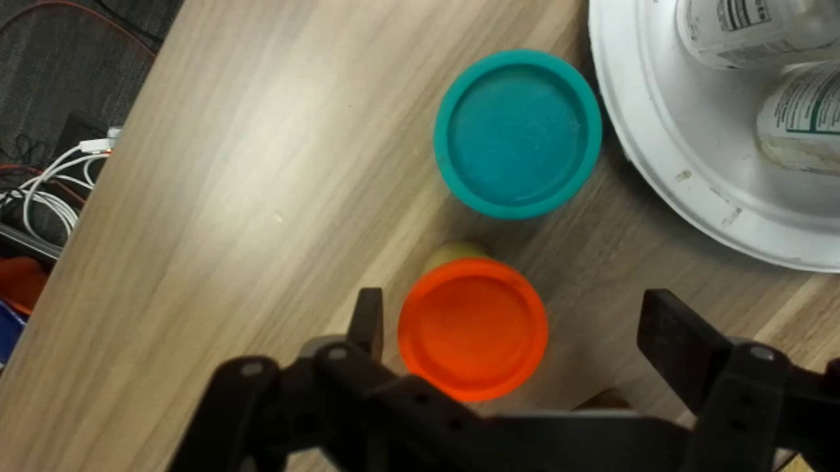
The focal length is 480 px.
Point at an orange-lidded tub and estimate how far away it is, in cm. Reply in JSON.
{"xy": [473, 330], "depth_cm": 16.4}
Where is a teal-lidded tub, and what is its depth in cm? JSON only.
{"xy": [518, 135], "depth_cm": 15.0}
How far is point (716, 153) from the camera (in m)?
0.195
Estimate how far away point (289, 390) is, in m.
0.110
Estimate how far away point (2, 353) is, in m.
1.054
